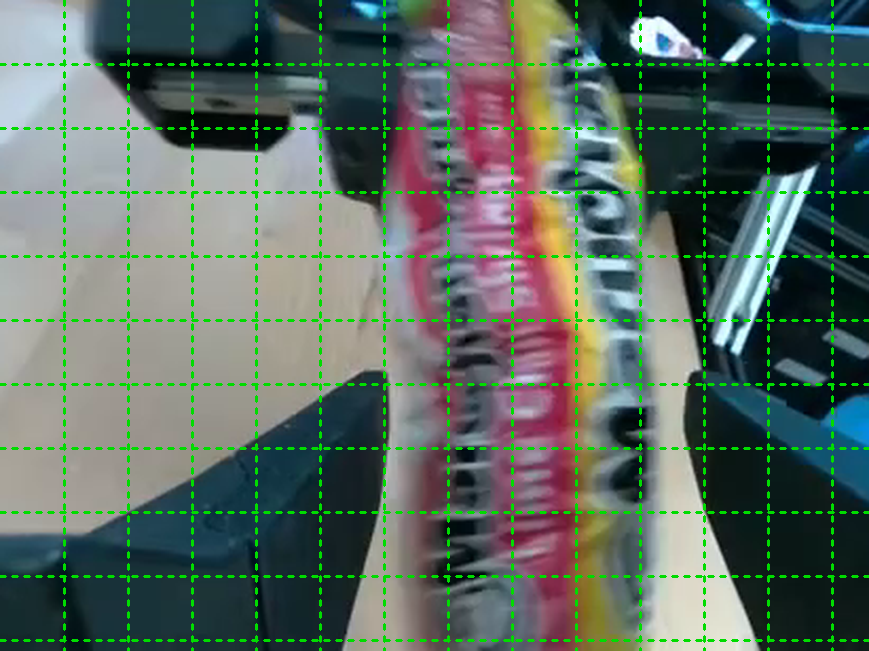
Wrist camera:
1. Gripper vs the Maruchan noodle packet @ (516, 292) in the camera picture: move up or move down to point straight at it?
Move the hand up.
